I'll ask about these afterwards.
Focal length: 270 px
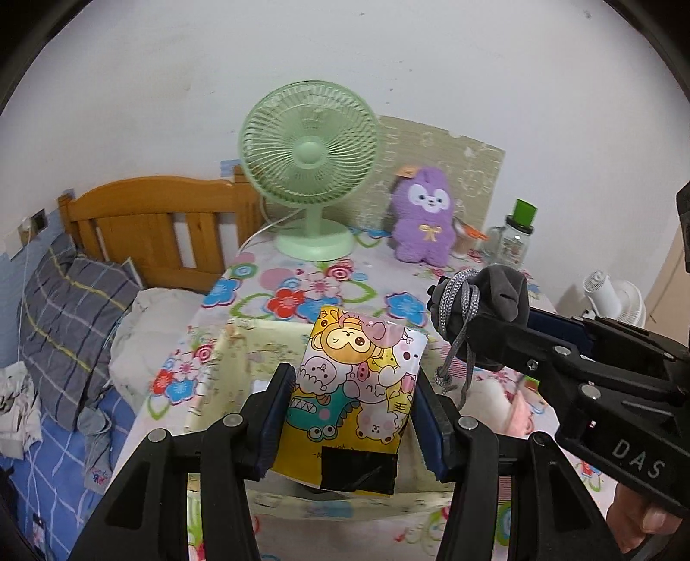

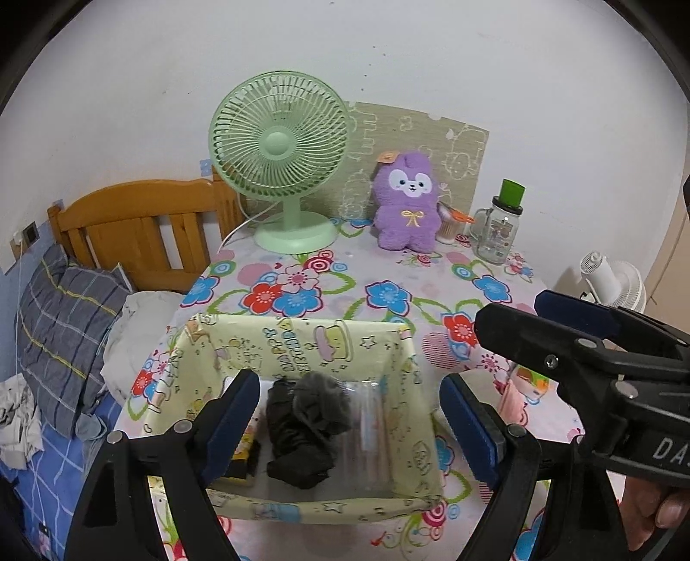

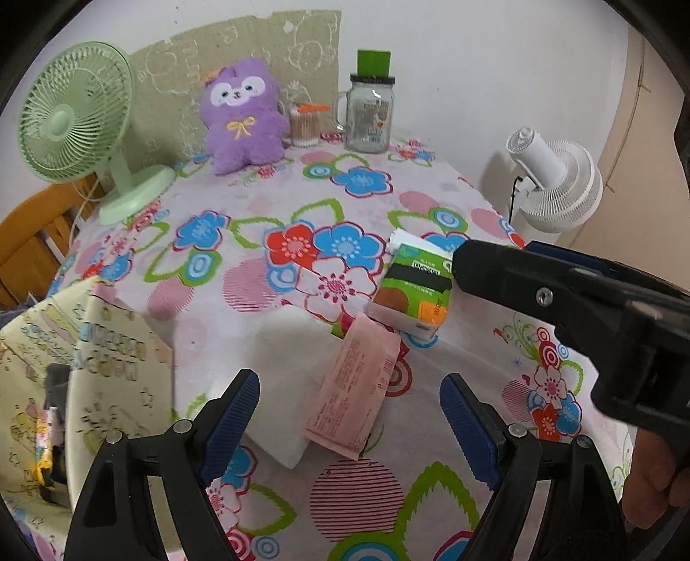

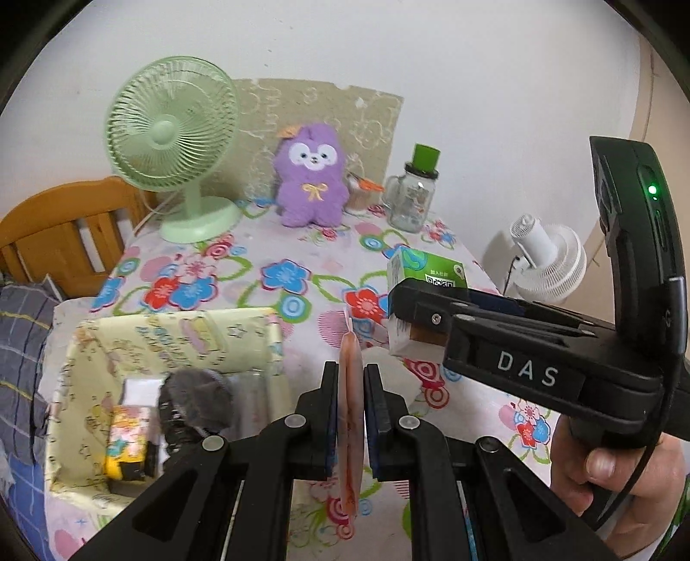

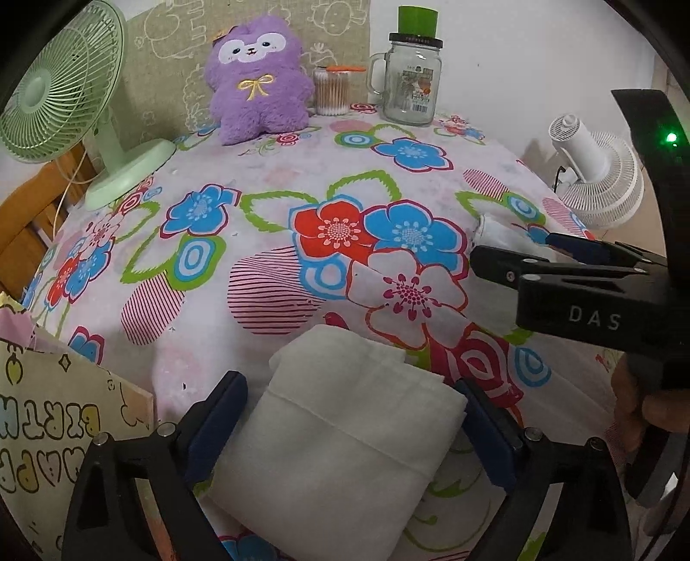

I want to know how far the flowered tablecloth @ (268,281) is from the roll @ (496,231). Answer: 5.6 in.
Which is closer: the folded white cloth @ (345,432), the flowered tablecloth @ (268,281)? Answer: The folded white cloth.
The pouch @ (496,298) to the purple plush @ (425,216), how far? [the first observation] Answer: 17.3 in.
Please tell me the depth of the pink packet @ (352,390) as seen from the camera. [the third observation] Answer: 6.1 in.
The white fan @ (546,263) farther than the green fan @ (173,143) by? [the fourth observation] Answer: 15.1 in.
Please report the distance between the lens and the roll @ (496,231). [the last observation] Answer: 5.7 in.
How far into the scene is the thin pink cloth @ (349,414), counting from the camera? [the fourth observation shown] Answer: 3.9 in.
